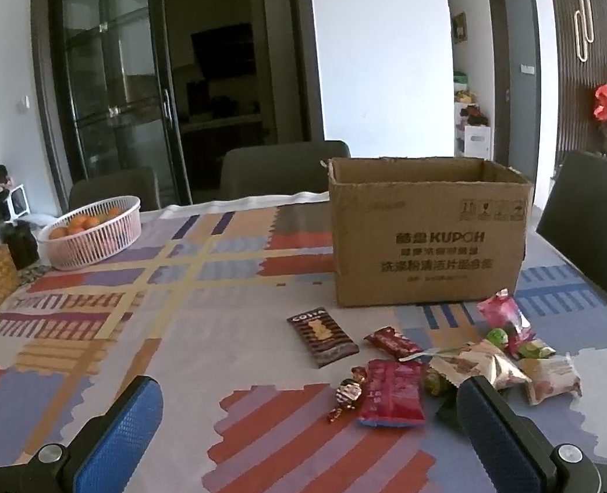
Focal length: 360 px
What distance is point x=588, y=332 from the camera at?
32 cm.
Find the distance between point x=106, y=74 and point x=309, y=221.
166 cm.
How distant is point x=49, y=153 from point x=603, y=350?
238 cm.
Does point x=603, y=350 lie beyond 10 cm of the camera?
Yep.
Let me know the depth of point x=164, y=7.
145 cm.
